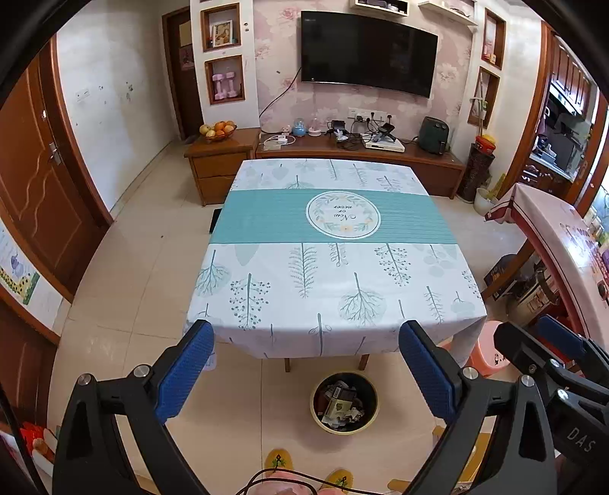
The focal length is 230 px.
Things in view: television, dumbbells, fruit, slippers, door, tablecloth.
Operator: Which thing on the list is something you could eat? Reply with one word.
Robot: Fruit
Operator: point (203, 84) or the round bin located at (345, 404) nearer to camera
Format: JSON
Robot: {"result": "round bin located at (345, 404)"}
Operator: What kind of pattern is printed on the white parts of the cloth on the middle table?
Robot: It has a pattern of leafy plants and branches in green and grey tones.
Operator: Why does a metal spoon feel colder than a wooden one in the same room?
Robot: Metal conducts heat away from your hand faster than wood does.
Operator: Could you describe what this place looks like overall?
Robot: This is a home living area with pale floor tiles, brown wooden doors and a cloth-covered table in the middle. A television hangs on a floral wall above a long wooden cabinet, with small shelves set into the walls on either side. Black gripper arms with blue pads reach in from the bottom of the view.
